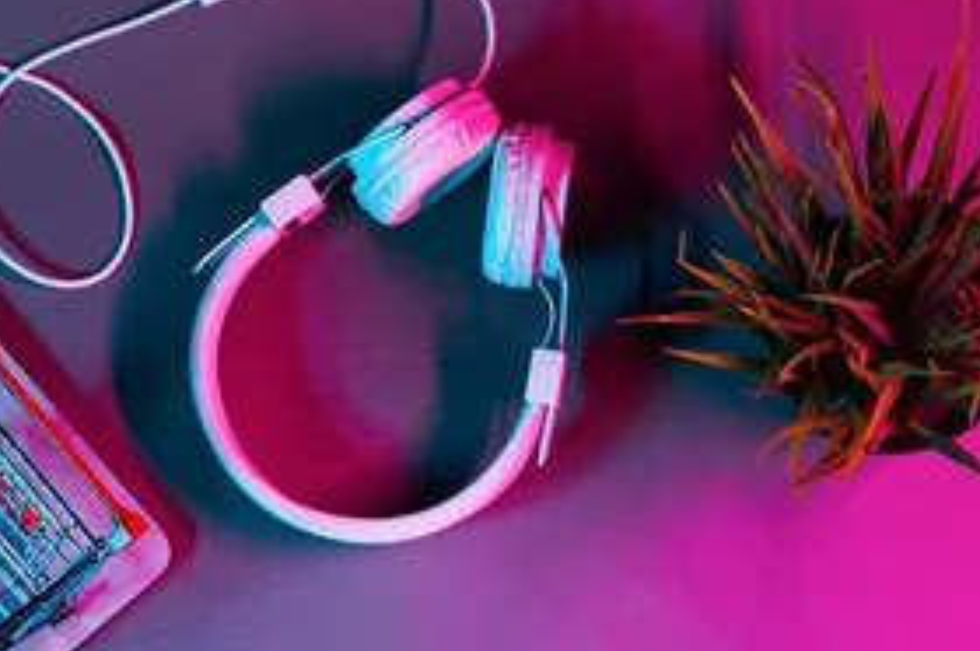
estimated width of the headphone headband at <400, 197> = 18.1 cm
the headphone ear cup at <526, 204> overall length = 6.4 cm
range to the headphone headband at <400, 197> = 95.2 cm
